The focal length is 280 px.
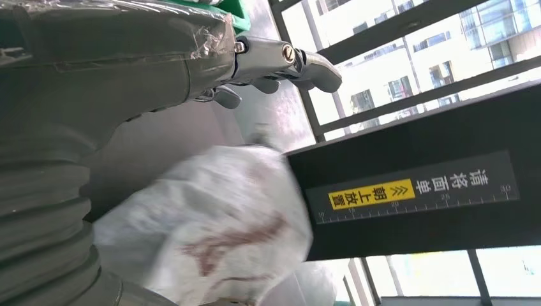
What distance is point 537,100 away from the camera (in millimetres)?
228
